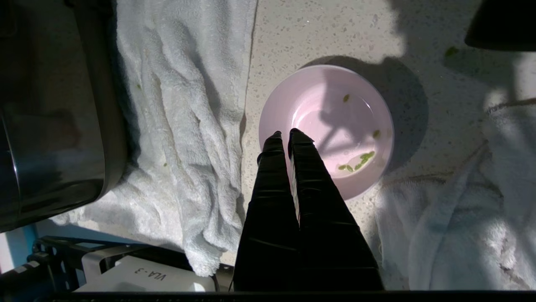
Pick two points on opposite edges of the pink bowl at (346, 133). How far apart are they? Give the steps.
Actual size ≈ 11.5 cm
Edge pixels: (273, 90), (389, 159)
Size in the image = sqrt((389 - 273)^2 + (159 - 90)^2) = 135 px
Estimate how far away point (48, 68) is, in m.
0.283
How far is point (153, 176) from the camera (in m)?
0.389
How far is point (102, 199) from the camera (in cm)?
45.1
